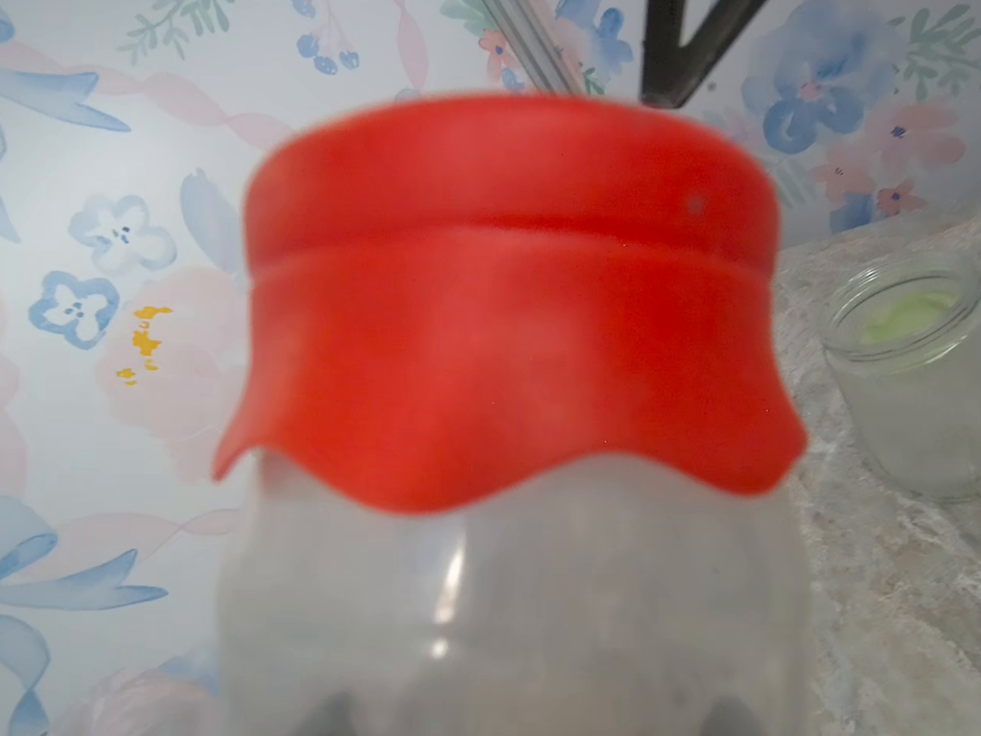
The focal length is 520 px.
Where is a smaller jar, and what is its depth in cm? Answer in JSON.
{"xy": [912, 332], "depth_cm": 28.2}
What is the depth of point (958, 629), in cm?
28.3
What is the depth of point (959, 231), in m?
0.47
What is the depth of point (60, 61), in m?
0.45
